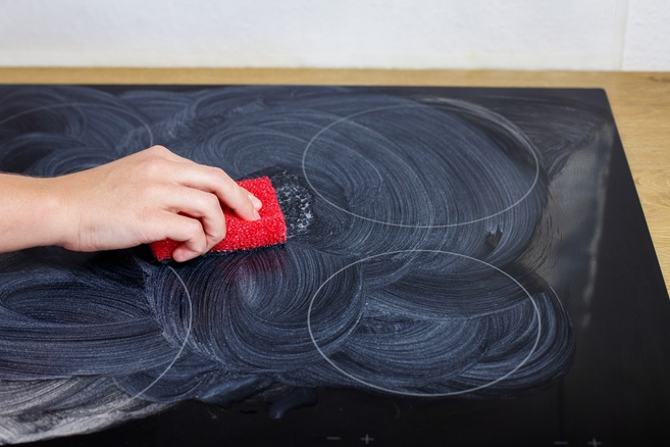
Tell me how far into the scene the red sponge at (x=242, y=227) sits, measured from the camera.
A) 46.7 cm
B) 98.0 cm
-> B
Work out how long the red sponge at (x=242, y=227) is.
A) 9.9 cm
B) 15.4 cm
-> A
